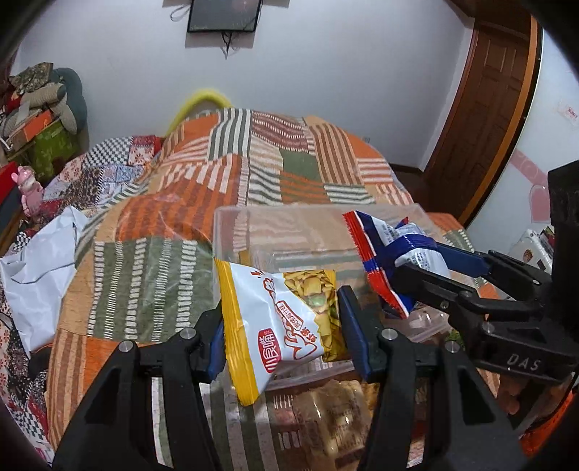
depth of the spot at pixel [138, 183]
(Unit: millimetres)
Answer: 427 millimetres
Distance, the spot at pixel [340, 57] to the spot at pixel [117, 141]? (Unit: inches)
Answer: 55.5 inches
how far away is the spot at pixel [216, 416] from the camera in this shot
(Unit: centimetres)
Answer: 12.9 centimetres
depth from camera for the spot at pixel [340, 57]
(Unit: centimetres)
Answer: 113.0 centimetres
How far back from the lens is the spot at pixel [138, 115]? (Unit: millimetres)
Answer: 1026 millimetres
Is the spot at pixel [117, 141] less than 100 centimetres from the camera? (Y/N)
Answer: Y
